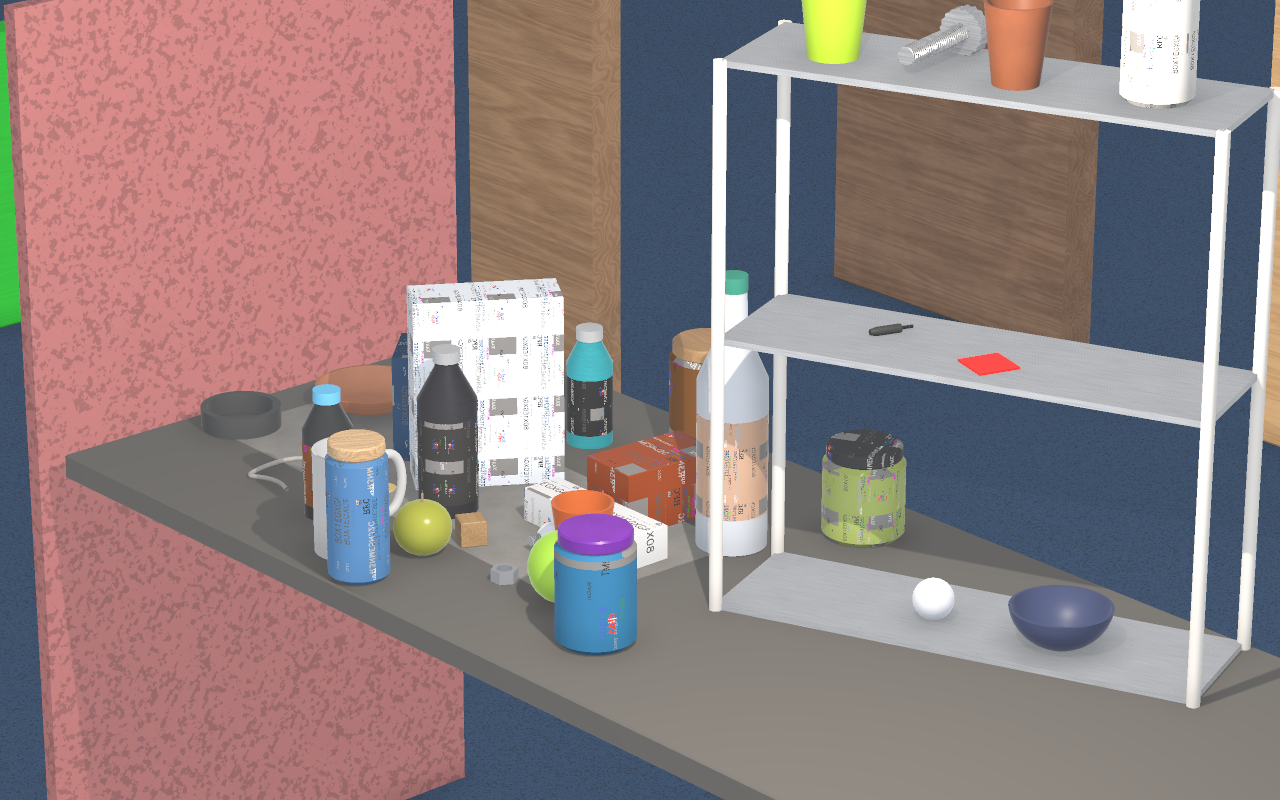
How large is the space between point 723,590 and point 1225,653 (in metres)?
0.525

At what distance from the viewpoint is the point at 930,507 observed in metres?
6.167

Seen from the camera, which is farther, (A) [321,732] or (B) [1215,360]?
(A) [321,732]

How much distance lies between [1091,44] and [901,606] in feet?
8.009

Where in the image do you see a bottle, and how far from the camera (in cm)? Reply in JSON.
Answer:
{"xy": [737, 438], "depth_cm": 439.7}

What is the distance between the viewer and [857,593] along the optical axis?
14.240ft

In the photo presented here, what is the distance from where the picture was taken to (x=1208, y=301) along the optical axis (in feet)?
12.968

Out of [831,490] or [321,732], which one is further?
[321,732]

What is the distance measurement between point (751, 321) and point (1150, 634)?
0.510 meters

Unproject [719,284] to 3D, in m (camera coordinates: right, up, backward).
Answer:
(0.079, 0.115, -4.186)

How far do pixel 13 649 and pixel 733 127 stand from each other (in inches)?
100.94

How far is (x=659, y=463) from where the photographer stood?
4498 mm

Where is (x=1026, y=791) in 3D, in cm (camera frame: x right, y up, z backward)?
(36.0, -36.5, -393.1)

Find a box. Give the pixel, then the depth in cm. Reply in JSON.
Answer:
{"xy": [497, 370], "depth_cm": 457.7}

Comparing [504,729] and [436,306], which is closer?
[436,306]

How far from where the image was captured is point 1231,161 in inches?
303.24

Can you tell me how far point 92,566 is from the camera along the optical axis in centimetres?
483.5

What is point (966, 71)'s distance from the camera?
13.368 ft

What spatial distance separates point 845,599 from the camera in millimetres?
4326
